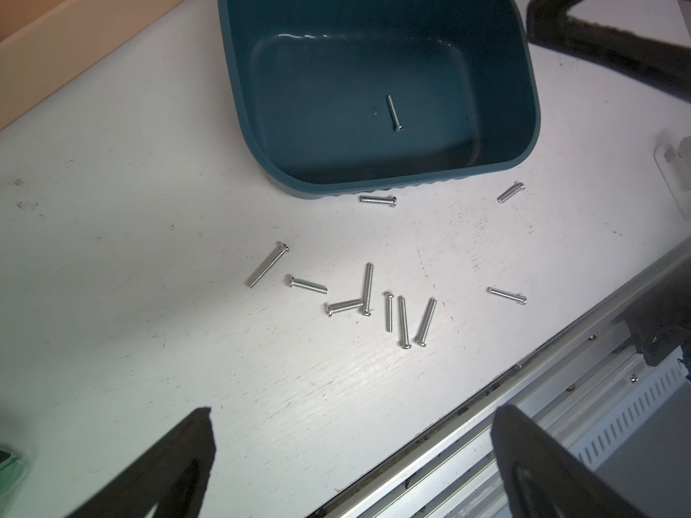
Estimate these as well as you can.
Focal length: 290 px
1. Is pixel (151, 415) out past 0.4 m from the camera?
No.
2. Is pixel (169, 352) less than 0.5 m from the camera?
Yes.
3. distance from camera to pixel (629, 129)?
~0.360 m.
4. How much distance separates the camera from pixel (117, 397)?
~0.214 m.
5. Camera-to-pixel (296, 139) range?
~0.253 m.
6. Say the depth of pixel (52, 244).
~0.211 m.
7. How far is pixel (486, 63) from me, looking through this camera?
~0.272 m.
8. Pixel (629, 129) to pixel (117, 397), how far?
~0.605 m.
